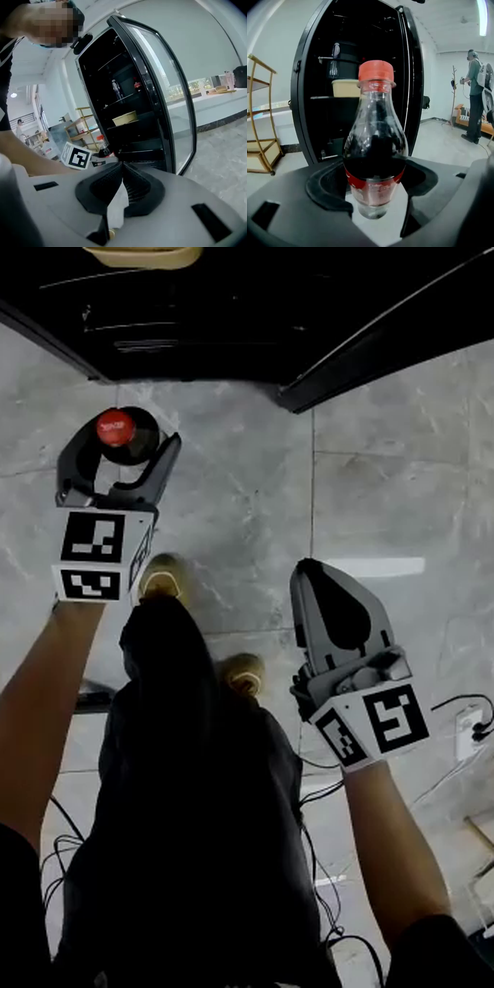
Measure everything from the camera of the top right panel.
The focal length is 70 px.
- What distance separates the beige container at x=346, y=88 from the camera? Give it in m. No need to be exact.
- Looks like 0.19 meters.
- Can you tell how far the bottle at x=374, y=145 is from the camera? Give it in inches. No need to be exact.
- I'd estimate 3 inches.
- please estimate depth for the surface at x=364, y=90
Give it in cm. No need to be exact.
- About 8 centimeters.
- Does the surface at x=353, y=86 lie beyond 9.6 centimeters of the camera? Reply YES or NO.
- YES.
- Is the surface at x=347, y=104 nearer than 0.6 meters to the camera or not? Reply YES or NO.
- YES.
